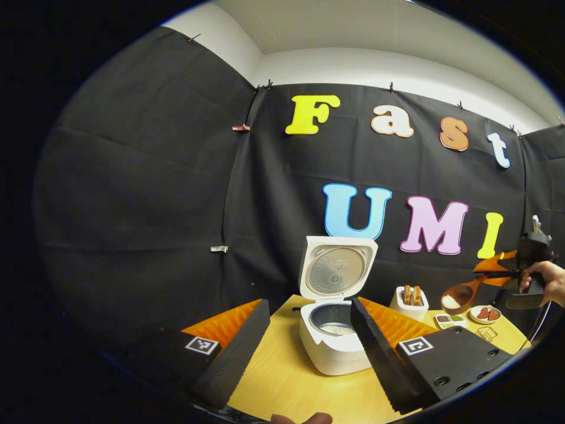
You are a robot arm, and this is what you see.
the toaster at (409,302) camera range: 19.7in
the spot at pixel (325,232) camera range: 34.7in
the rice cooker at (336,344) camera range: 11.6in
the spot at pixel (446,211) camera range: 25.8in
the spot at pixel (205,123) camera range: 29.3in
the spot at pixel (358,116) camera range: 33.0in
